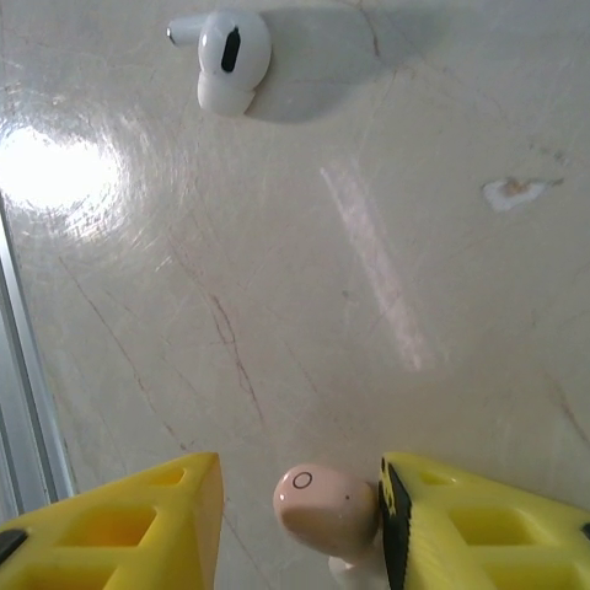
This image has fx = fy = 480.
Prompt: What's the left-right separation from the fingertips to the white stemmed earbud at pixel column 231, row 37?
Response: Left by 14mm

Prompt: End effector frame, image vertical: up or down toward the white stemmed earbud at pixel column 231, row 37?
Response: Up

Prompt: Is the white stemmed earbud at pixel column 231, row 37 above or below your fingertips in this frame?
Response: Above

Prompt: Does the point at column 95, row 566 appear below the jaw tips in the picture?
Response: Yes

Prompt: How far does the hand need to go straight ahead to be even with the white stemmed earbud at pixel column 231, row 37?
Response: 42mm

